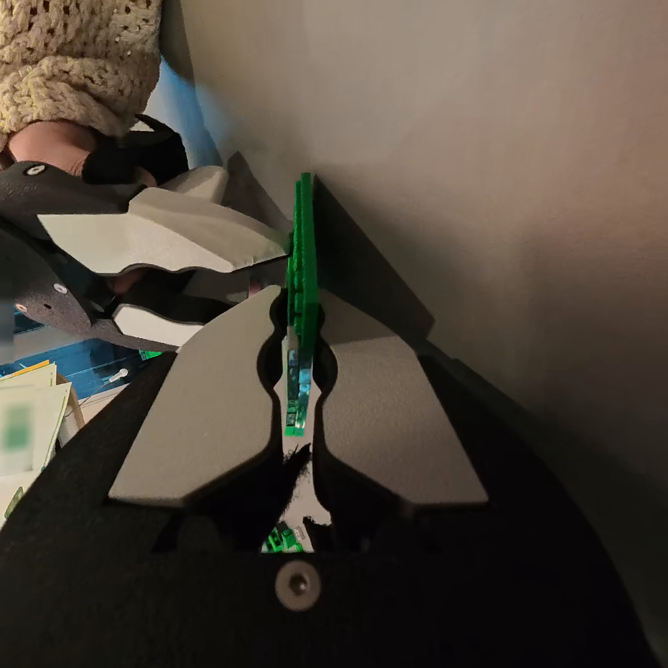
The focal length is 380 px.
Relative to the camera, the point at (385, 276) sits at a depth of 0.12 m.
Relative to the camera, the point at (153, 124) sits at a depth of 0.20 m.
Relative to the camera, the point at (426, 380) sits at a depth of 0.09 m.
